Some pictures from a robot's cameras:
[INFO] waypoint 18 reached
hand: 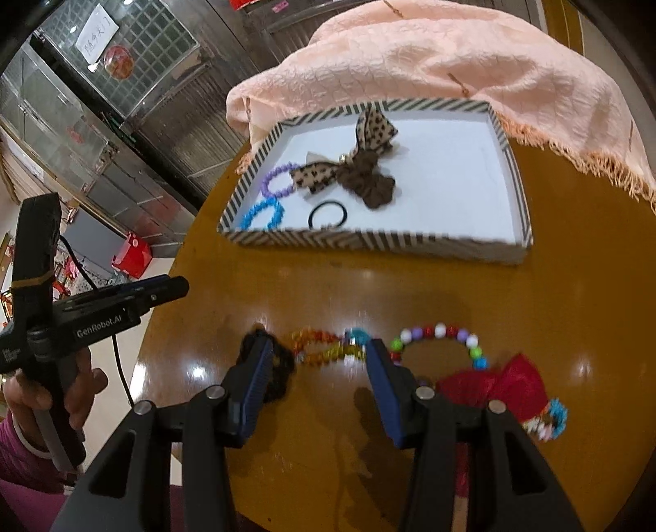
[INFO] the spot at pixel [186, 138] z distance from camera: 87.3 centimetres.
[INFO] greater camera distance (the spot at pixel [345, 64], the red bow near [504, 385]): The spot at pixel [345, 64].
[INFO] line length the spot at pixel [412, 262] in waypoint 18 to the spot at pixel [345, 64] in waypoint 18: 30.7 centimetres.
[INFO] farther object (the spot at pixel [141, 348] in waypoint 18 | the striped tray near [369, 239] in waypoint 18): The spot at pixel [141, 348] in waypoint 18.
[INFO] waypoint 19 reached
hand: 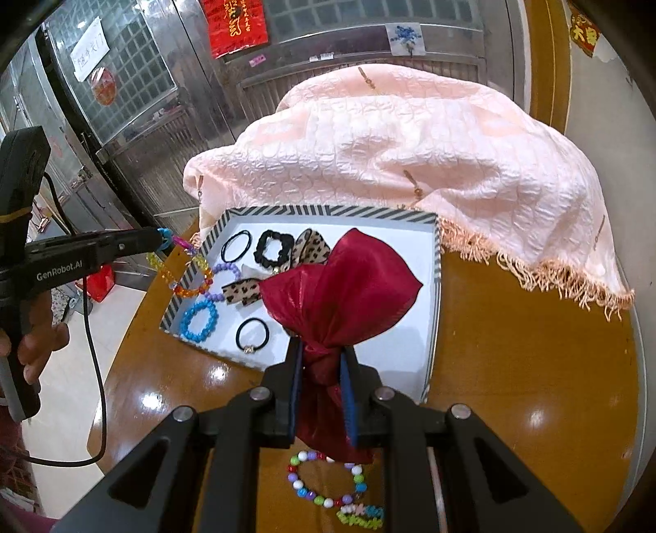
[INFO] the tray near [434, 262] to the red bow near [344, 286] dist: 20.1 centimetres.
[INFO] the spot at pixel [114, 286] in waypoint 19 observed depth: 191.9 centimetres.
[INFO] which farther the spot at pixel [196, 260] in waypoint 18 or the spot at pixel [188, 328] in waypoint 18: The spot at pixel [196, 260] in waypoint 18.
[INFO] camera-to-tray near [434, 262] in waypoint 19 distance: 26.3 centimetres.
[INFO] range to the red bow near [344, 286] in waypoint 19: 10.5 centimetres.
